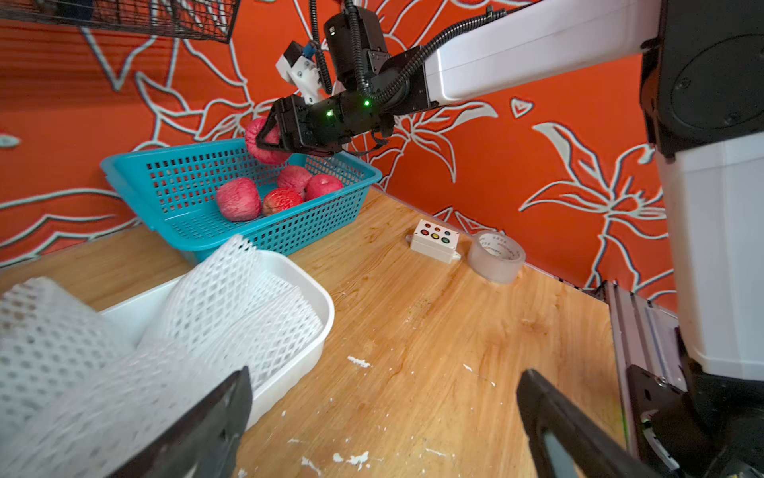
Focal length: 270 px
The button box at (435, 239) is how far from the camera?
20 inches.
1 inch wide hole, the button box at (435, 239) pass or not
Reply YES or NO.
NO.
How far does the camera sit from the tape roll at (496, 257)?
18 inches.
